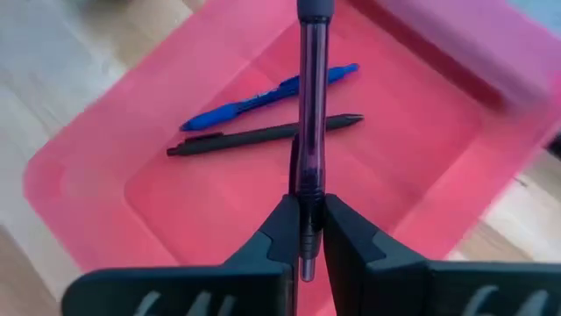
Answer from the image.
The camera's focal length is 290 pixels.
Which object lies further away from the lens, the black pen at 263,135 or the purple pen at 310,132? Tell me briefly.

Farther: the black pen

The spot at pixel 349,259 — depth? Measure in cm. Tell me briefly.

Its depth is about 7.4 centimetres.

How far from the camera would you say the blue pen at 267,96 is? Measure in cm. Tell me briefly.

It's about 21.4 centimetres away.

Estimate depth: the spot at pixel 330,254. Measure in cm. Tell me briefly.

It's 9.1 centimetres away.

Depth check: is the spot at pixel 462,195 in front of the spot at pixel 128,78 from the camera's point of view?

Yes

Give me the range from the camera to the spot at pixel 23,143. Measure in cm. Tell me briefly.

Estimated at 22.3 centimetres.

